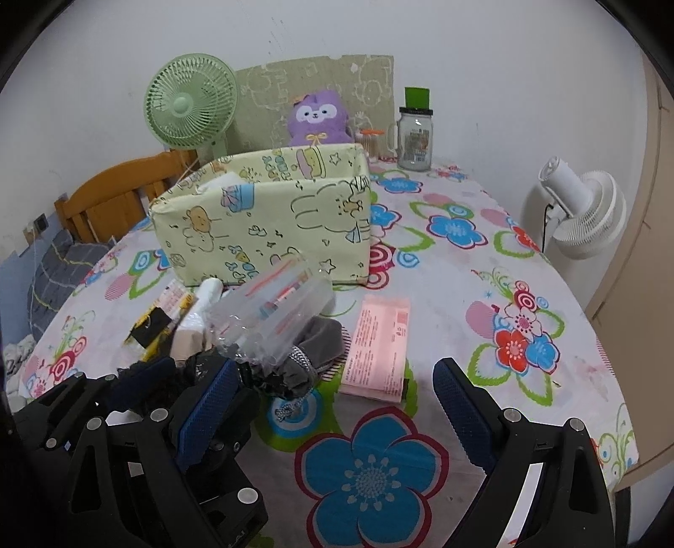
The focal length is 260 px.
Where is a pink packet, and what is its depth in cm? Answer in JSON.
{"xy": [375, 362], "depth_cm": 16.3}
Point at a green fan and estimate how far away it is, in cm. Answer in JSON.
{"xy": [190, 98], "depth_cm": 33.0}
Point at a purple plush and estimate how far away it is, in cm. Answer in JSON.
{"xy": [319, 116], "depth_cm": 47.1}
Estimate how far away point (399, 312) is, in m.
0.194
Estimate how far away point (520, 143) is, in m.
0.509
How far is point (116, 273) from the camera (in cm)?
28.8
